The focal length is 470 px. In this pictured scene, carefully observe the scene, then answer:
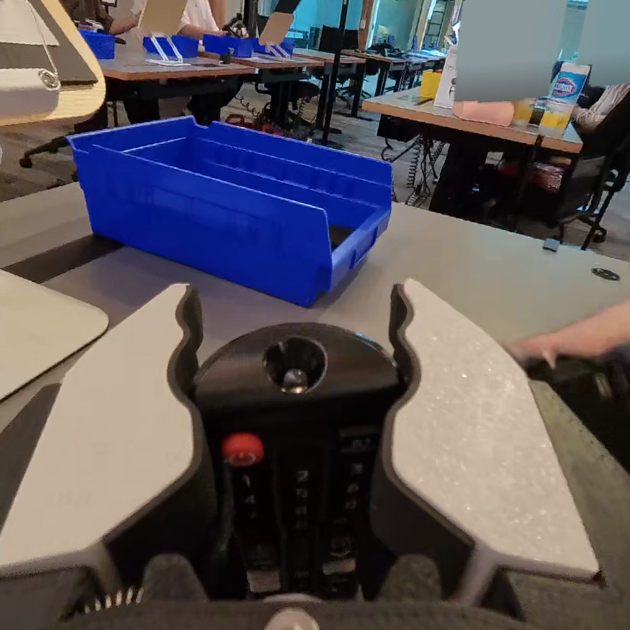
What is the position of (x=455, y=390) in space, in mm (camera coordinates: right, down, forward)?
(26, 14, 88)

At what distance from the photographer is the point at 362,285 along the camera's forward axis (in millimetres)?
498

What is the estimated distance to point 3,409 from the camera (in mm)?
281

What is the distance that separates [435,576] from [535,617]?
11 millimetres

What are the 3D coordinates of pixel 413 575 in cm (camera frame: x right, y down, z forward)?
(1.2, 3.2, 5.8)

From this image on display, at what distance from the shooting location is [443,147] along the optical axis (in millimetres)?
3475

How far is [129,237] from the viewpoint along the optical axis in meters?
0.486

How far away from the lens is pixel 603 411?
0.196 meters

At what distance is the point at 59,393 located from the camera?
83 millimetres

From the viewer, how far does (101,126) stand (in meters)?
2.442

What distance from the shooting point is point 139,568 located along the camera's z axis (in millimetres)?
65

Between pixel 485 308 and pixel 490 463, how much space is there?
0.447 meters

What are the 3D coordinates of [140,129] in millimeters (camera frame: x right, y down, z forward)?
(-205, -216, 538)

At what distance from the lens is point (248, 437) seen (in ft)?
0.310
